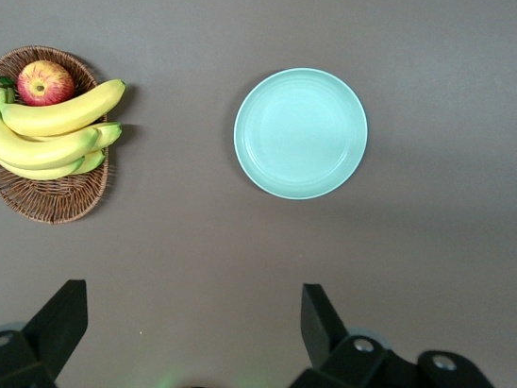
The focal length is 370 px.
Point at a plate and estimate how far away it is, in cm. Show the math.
Location: (300, 126)
Edges: (234, 133), (366, 133)
Apparent size = 366 − 234 = 132 px
Physical size ≈ 19.7 cm
Distance = focal length × physical size / apparent size = 370 × 19.7 / 132 = 55.2 cm
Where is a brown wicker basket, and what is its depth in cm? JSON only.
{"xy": [62, 199], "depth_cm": 61.0}
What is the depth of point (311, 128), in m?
0.565
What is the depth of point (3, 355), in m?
0.100
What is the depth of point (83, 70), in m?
0.540
